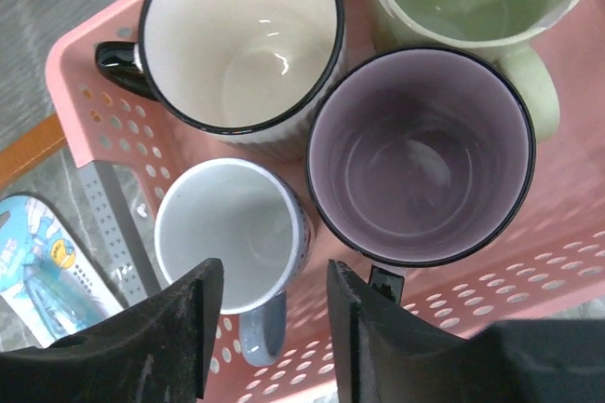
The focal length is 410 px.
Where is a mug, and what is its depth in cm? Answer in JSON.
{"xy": [236, 60], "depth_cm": 25.3}
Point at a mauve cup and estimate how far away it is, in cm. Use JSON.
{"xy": [420, 153], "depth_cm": 23.6}
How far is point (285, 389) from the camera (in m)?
0.184
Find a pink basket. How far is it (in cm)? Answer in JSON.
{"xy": [587, 242], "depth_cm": 19.9}
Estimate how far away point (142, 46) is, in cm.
17.1
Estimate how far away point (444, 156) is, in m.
0.232
